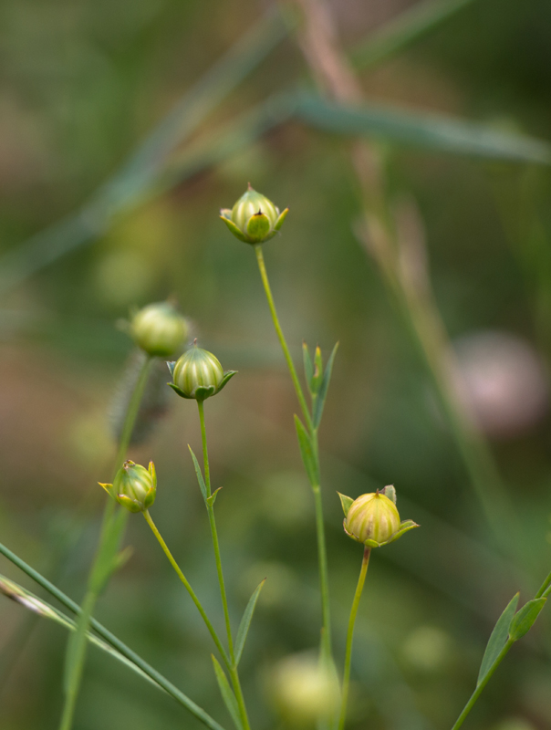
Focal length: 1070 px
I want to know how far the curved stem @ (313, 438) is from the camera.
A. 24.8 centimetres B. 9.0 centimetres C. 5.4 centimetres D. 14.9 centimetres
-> D. 14.9 centimetres
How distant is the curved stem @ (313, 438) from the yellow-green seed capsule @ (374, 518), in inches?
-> 0.7 inches
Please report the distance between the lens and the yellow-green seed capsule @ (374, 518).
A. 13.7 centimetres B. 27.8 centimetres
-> A. 13.7 centimetres
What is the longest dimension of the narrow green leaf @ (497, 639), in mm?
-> 13 millimetres
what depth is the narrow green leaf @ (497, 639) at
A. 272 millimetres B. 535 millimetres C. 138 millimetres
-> C. 138 millimetres
